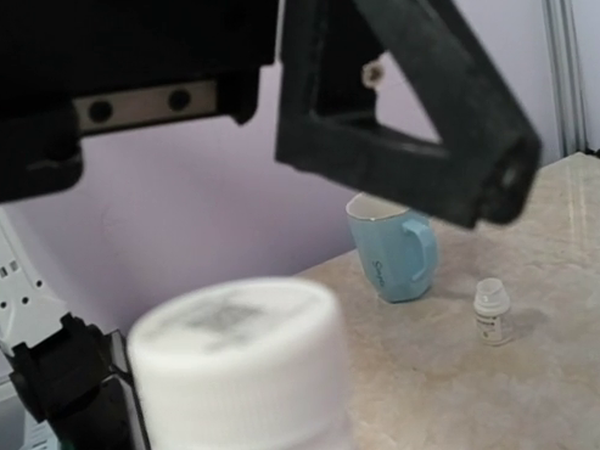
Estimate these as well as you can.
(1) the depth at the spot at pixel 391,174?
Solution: Approx. 11.3 cm.
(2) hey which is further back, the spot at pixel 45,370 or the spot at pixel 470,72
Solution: The spot at pixel 45,370.
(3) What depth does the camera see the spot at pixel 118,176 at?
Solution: Approx. 71.5 cm.
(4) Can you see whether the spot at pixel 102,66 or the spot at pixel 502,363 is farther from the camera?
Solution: The spot at pixel 502,363.
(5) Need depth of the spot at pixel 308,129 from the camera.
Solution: Approx. 13.7 cm.
